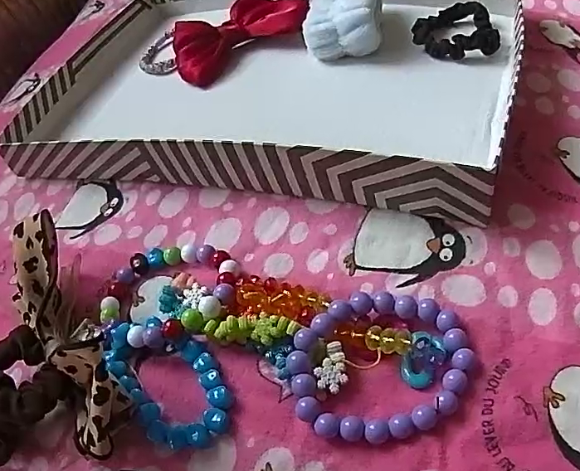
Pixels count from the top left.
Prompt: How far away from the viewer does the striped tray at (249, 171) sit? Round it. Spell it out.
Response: Twenty-five centimetres.

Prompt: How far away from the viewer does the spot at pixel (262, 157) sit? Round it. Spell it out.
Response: Twenty-four centimetres.

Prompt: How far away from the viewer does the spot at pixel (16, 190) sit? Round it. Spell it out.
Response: Thirty-four centimetres.

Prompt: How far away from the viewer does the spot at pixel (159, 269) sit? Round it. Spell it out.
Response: Twenty-five centimetres.

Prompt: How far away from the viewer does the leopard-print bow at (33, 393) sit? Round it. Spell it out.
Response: Nineteen centimetres.

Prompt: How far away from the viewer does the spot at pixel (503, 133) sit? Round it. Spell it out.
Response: Twenty-one centimetres.

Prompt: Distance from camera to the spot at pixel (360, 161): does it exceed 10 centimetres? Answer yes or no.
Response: Yes.

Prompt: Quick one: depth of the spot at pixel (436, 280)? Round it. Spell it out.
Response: Twenty-one centimetres.

